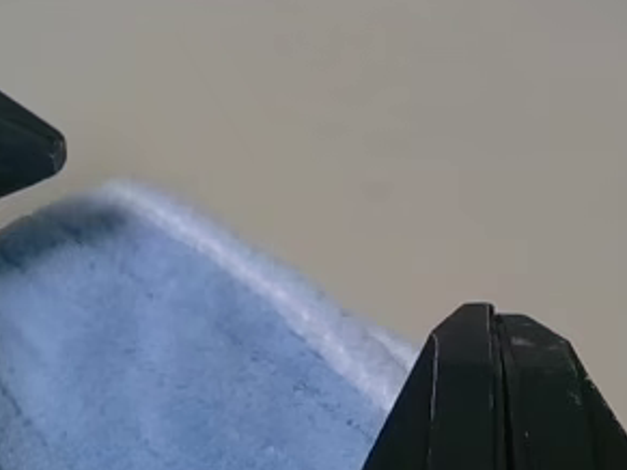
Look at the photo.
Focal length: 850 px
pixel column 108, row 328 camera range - 197 mm
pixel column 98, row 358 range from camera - 191 mm
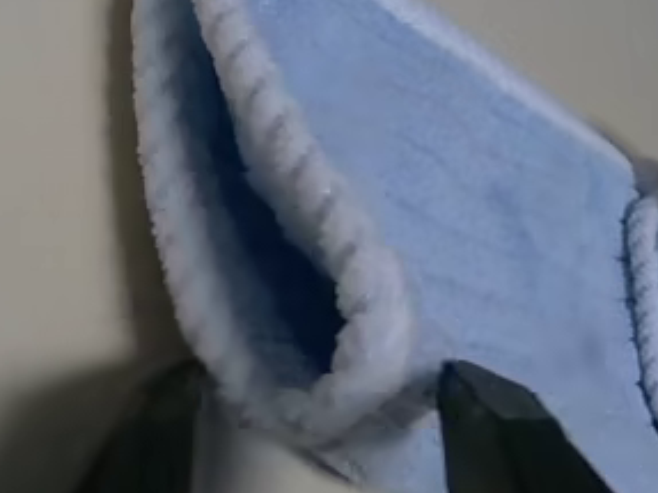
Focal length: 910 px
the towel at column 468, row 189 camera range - 164 mm
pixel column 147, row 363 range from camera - 108 mm
